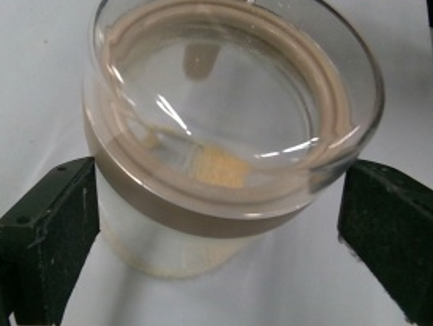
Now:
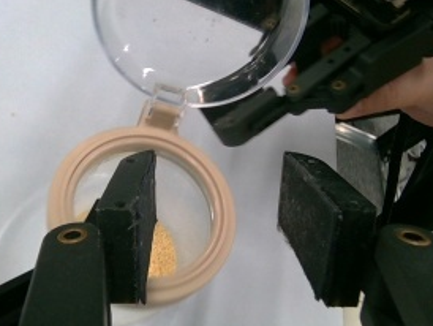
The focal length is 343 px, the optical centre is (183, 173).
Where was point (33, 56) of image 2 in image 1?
out of view
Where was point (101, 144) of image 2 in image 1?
[154, 12]
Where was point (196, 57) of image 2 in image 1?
out of view
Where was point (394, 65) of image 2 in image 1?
out of view
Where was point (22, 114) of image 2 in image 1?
[57, 39]
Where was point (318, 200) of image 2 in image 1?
on the gripper
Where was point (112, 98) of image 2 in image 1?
hidden
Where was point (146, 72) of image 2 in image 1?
out of view
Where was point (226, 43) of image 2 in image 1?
out of view
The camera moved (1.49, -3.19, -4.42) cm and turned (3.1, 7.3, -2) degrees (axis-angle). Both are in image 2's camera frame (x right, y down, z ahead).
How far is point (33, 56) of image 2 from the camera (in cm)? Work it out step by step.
Match in image 1: out of view, so can't triangulate
Estimated depth ≈ 27.5 cm
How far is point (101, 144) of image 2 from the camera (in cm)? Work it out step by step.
Match in image 1: (154, 12)
Lens distortion: small
Without the rotation = (154, 12) rotated by (-3.1, -7.3, 2) degrees = (116, 30)
Shift in y = 30 − 144 = -114 px
Pixels from centre = 30 − 173 = -143 px
Depth = (focal length × move down − pixels from centre × move ahead) / shift = (343 × (-3.19) − (-143) × (-4.42)) / (-114) = (-1094.17 − 632.06) / (-114) = -1726.23 / (-114) = 15.1 cm
